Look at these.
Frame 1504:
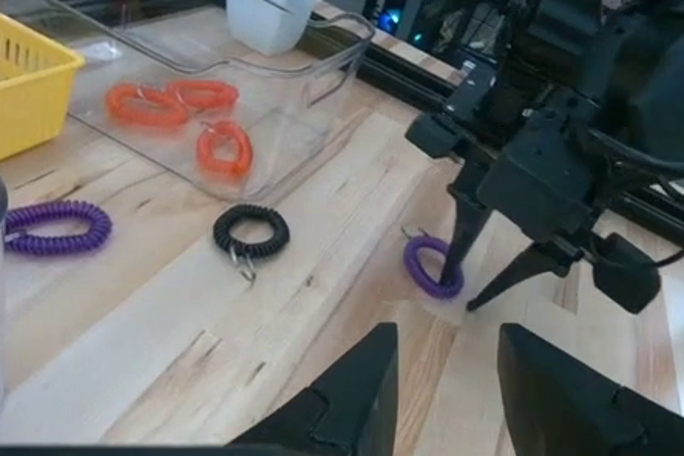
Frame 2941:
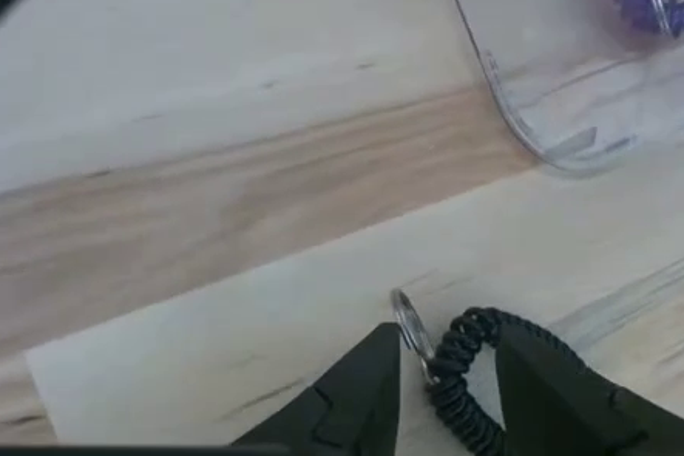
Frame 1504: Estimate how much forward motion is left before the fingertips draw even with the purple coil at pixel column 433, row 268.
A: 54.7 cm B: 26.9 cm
B: 26.9 cm
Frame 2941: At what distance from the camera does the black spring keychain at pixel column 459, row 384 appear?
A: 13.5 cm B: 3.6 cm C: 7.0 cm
A: 13.5 cm
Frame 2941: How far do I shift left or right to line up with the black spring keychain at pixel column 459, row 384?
0.4 cm to the right.
